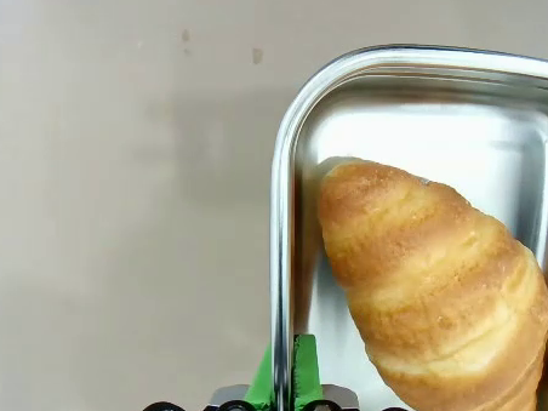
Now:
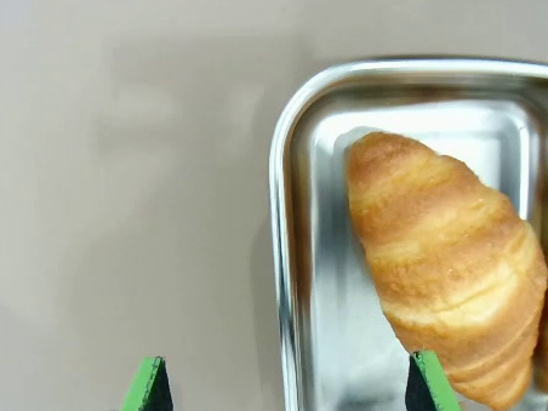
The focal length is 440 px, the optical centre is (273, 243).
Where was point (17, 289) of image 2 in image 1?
[137, 265]
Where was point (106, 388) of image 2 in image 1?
[192, 327]
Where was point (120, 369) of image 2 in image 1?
[203, 311]
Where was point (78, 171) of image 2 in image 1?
[180, 192]
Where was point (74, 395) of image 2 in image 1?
[170, 335]
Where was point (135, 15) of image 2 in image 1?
[210, 105]
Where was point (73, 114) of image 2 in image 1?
[177, 160]
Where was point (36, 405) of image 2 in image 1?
[141, 348]
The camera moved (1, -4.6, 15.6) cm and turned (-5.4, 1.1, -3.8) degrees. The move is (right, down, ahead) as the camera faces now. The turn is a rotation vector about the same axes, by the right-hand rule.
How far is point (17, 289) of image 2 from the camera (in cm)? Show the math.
Match in image 1: (137, 265)
Lens distortion: too large to triangulate
Depth by eye ≈ 19.8 cm
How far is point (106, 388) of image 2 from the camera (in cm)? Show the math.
Match in image 1: (192, 327)
Lens distortion: too large to triangulate
Depth by eye ≈ 21.5 cm
